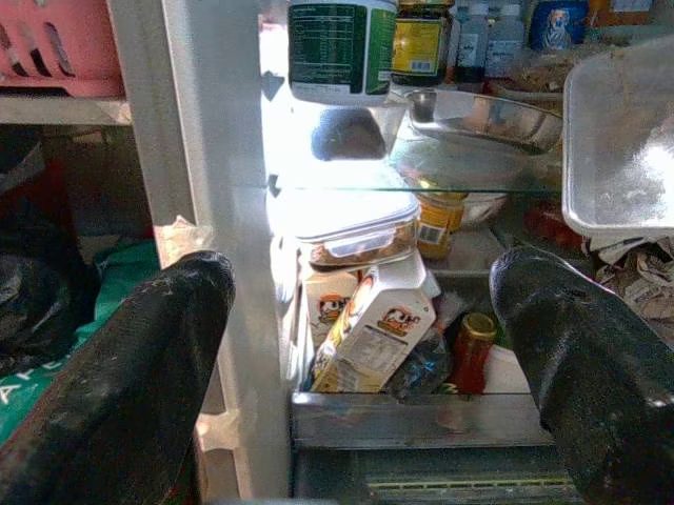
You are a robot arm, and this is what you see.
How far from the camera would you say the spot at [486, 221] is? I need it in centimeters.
58.8 cm
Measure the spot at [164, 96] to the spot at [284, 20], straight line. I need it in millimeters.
194 mm
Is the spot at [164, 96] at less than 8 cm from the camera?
No
